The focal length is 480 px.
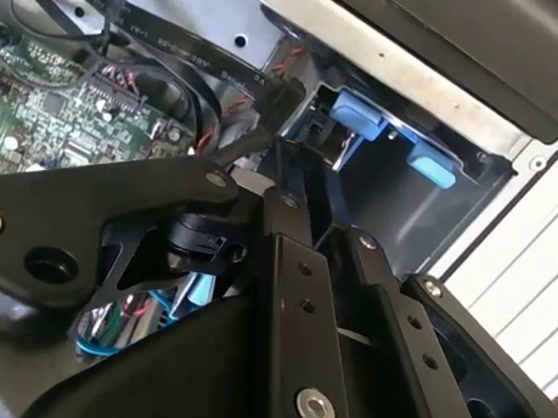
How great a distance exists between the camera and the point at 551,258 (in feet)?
1.186

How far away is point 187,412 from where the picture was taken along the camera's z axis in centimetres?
6.6

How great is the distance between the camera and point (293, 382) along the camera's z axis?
69 mm

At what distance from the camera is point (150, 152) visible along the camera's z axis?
310mm

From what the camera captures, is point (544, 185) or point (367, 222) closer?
point (367, 222)

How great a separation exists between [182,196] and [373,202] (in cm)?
15.8

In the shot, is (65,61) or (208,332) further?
(65,61)

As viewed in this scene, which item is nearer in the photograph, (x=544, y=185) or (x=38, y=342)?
(x=38, y=342)

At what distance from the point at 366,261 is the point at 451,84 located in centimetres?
6.1

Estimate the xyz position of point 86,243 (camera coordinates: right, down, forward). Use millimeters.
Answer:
(-31, 6, 77)

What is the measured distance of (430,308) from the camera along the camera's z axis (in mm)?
113

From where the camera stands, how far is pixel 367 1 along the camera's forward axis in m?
0.129

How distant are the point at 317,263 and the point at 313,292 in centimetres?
1.1

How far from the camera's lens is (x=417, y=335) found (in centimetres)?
9.2

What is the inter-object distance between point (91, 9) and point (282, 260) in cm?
25.6

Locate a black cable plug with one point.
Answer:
(241, 145)

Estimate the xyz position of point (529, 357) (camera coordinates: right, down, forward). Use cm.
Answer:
(21.3, 12.7, 40.8)

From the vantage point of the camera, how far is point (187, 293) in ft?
0.637
